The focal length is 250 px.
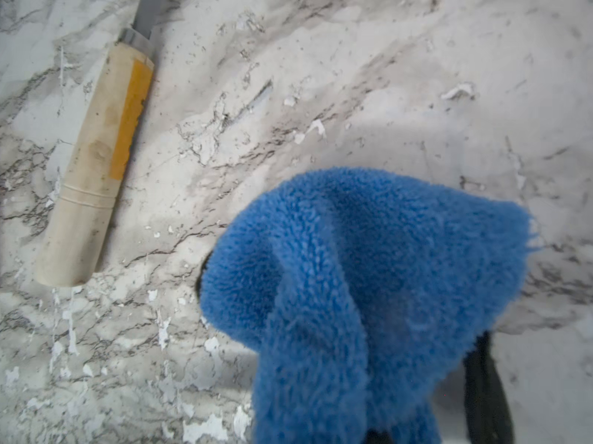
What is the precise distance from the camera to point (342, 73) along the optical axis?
0.116 metres

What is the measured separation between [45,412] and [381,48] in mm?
278

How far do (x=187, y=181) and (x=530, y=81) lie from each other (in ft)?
0.536

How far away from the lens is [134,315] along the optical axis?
5.93 inches

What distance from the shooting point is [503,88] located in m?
0.092

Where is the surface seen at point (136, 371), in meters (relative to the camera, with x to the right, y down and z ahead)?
(-0.089, 0.078, 0.148)

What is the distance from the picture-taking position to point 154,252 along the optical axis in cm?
14.8

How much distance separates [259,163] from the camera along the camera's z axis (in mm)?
128

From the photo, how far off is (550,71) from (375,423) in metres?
0.129

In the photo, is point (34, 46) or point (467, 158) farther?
point (34, 46)

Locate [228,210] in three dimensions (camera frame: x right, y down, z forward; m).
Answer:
(-0.035, -0.006, 0.133)

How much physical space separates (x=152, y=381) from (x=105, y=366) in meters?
0.036

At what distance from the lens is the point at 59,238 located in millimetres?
140

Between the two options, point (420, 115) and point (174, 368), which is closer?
point (420, 115)

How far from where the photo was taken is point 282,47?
0.128 m

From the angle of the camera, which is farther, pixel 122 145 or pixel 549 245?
pixel 122 145

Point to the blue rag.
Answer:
[363,268]

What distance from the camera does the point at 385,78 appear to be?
0.109m
